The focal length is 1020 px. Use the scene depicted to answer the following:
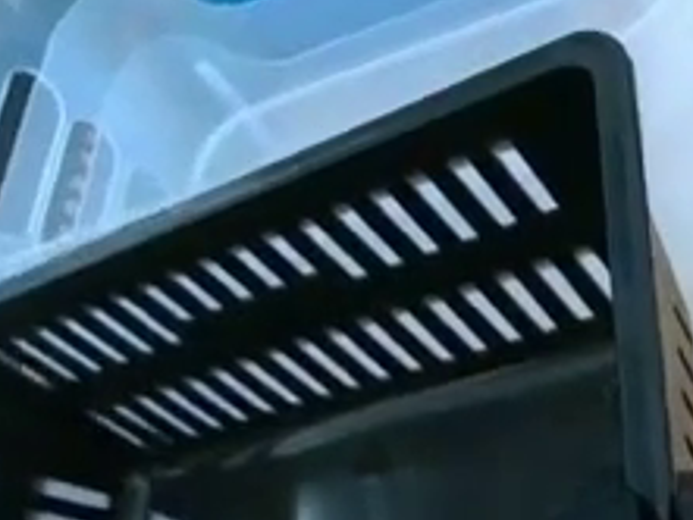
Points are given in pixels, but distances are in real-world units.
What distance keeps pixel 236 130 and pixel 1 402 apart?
0.17 meters

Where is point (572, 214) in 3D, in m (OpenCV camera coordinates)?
(0.033, -0.007, 0.146)

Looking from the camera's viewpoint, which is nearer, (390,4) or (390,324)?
(390,324)

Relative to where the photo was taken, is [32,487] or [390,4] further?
[390,4]

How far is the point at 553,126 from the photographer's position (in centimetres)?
13.5

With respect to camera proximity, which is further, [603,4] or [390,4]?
[390,4]

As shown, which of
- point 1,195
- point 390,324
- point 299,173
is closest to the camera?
point 299,173

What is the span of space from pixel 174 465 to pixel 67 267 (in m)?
0.06

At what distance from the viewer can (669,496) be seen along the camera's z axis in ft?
0.31

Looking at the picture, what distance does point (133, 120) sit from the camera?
34.3 cm

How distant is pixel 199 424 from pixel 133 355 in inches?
0.83

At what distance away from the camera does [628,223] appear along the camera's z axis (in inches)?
4.46

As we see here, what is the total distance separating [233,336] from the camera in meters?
0.18

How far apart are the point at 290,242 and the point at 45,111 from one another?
0.17 meters

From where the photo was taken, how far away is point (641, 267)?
0.360 feet

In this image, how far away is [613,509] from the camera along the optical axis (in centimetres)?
9.1

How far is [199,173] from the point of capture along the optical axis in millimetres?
359

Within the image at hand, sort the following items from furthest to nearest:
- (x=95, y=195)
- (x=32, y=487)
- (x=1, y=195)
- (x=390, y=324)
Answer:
(x=95, y=195) → (x=1, y=195) → (x=32, y=487) → (x=390, y=324)

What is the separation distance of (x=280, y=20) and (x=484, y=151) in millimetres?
220

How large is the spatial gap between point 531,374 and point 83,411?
0.09 metres

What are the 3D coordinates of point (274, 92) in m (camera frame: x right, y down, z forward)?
(-0.022, -0.056, 0.365)

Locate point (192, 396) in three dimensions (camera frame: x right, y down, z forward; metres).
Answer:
(-0.028, 0.026, 0.200)

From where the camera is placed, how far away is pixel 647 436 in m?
0.10
